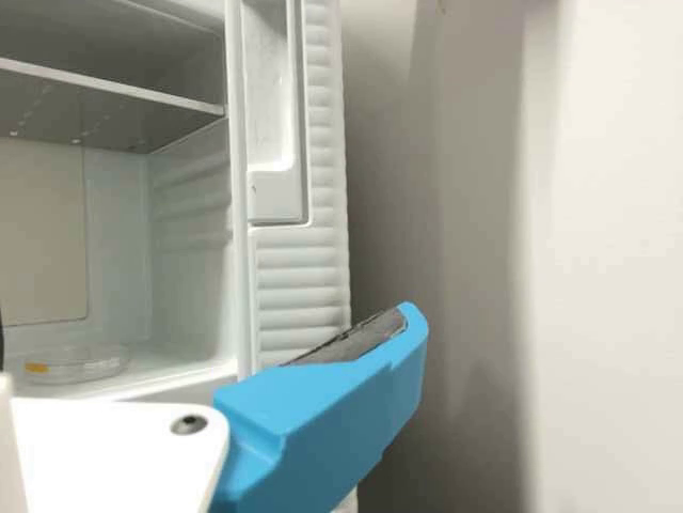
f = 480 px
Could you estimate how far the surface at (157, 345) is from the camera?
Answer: 67.4 centimetres.
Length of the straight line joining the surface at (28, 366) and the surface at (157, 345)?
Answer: 19.1 centimetres.
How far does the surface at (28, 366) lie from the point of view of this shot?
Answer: 49.4 centimetres.
